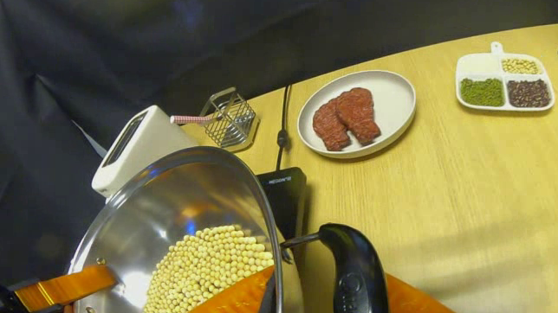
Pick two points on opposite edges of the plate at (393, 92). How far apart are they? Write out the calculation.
Physical size ~ 21.2 cm
Edges: (298, 132), (415, 97)
Size in pixels = sqrt((415 - 298)**2 + (132 - 97)**2) = 122 px
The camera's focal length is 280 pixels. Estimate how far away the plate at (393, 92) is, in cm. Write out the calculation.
Depth = focal length * physical size / size in pixels = 280 * 21.2 / 122 = 48.7 cm
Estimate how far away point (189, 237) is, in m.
0.23
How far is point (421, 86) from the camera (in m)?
0.47
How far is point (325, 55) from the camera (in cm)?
60.9
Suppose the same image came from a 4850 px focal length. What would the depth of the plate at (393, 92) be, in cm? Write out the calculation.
Depth = focal length * physical size / size in pixels = 4850 * 21.2 / 122 = 842.8 cm
